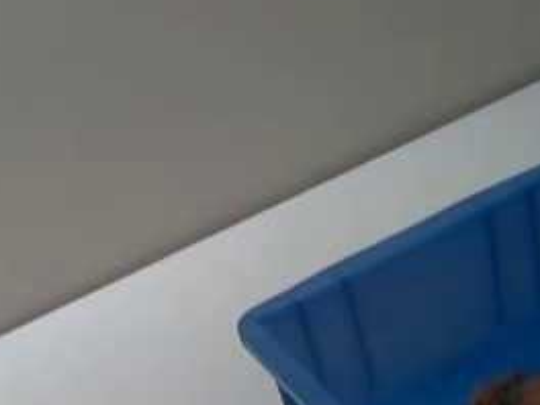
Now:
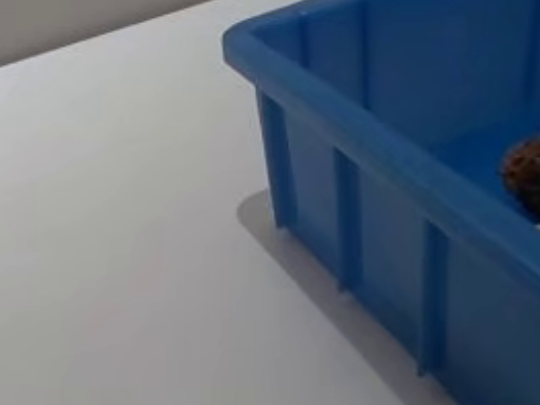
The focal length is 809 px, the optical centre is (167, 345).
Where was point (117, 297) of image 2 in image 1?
out of view
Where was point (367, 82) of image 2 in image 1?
[360, 336]
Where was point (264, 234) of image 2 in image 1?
out of view
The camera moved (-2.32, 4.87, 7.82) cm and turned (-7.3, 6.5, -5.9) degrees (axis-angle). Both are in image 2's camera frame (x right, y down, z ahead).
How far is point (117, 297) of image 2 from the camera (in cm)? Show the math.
In image 1: out of view, so can't triangulate
Depth by eye ≈ 28.0 cm
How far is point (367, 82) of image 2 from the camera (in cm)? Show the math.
In image 1: (360, 336)
Lens distortion: small
Corrected for the turn = (360, 336) rotated by (7.3, -6.5, 5.9) degrees = (272, 249)
Disparity in y = 249 - 82 = 167 px
Pixels from centre = 249 - 345 = -96 px
Depth = (focal length · move down - pixels from centre · move ahead) / disparity = (809 · 4.87 - (-96) · 7.82) / 167 = (3939.83 - (-750.72)) / 167 = 4690.55 / 167 = 28.1 cm
